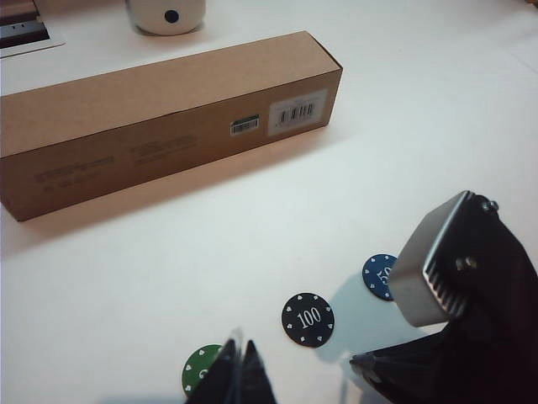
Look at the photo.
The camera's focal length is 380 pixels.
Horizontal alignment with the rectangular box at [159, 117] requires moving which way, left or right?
left
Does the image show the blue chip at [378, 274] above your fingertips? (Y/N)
Y
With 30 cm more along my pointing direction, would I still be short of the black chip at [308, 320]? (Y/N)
N
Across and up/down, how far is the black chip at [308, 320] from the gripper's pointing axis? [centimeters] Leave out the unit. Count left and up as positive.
(-3.1, -13.0)
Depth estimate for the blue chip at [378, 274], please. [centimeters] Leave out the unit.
30.4
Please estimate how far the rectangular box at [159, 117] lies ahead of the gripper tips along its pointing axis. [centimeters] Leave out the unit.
21.9
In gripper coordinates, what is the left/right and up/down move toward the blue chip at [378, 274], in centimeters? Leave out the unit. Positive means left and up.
(-8.9, -11.8)
